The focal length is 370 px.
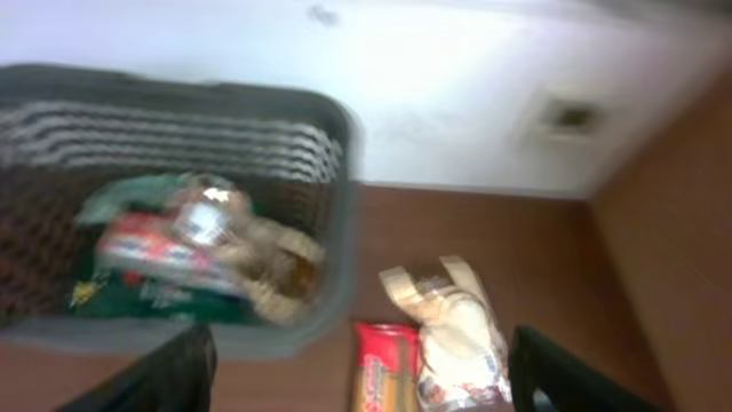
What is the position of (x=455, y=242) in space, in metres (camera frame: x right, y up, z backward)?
(0.174, -0.069, -0.696)

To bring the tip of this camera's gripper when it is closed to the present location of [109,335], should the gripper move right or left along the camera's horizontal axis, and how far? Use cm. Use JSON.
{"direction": "left", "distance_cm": 19.2}

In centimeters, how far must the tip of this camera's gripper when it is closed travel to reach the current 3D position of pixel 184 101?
44.3

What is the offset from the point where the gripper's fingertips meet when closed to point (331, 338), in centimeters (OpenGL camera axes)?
(-4.8, -16.8, -47.3)

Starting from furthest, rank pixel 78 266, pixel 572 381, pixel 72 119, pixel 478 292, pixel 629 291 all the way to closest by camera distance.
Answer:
pixel 629 291 > pixel 478 292 > pixel 78 266 > pixel 72 119 > pixel 572 381

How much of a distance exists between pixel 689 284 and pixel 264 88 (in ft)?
2.269

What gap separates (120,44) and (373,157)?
16.10 inches

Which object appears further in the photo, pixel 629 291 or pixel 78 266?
pixel 629 291

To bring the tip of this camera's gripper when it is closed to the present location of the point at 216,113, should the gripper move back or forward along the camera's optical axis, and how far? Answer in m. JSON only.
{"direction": "forward", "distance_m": 0.367}

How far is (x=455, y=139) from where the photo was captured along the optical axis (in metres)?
0.642

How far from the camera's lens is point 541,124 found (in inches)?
24.18

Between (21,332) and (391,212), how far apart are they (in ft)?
1.768

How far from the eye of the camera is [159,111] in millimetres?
459

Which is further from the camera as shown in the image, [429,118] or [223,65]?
[429,118]

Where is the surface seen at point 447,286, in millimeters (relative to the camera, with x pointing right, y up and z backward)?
(142, -136, -619)

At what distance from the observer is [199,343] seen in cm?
8.5

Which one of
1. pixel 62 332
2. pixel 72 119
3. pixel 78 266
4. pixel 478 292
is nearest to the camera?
pixel 62 332

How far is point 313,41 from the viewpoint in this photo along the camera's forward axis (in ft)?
1.598

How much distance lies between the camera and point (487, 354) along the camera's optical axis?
0.559 meters

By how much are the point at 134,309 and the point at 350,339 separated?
0.301 metres

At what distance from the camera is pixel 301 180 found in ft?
1.843

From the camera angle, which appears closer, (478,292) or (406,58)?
(406,58)

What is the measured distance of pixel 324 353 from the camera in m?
0.554

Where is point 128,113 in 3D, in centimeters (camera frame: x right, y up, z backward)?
(-29.4, 11.5, -46.2)

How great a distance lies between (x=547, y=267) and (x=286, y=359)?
493 mm

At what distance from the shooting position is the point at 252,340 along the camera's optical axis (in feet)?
0.935

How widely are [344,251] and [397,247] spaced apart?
346 millimetres
